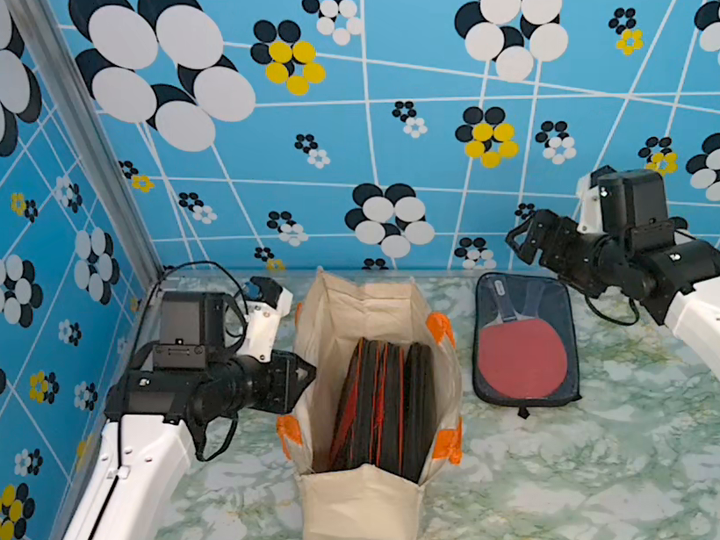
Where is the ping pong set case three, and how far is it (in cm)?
(388, 358), 90.1 cm
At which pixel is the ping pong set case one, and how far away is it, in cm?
(524, 356), 108.0 cm
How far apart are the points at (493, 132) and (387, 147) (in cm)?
17.3
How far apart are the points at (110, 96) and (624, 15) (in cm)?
76.7
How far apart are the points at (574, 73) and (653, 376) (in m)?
0.502
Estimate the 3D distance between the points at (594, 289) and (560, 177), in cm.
37.9
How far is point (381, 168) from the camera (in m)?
1.098
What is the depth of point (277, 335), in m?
0.716
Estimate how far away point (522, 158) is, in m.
1.082
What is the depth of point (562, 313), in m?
1.137
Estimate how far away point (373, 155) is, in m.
1.081
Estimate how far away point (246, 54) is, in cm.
94.4
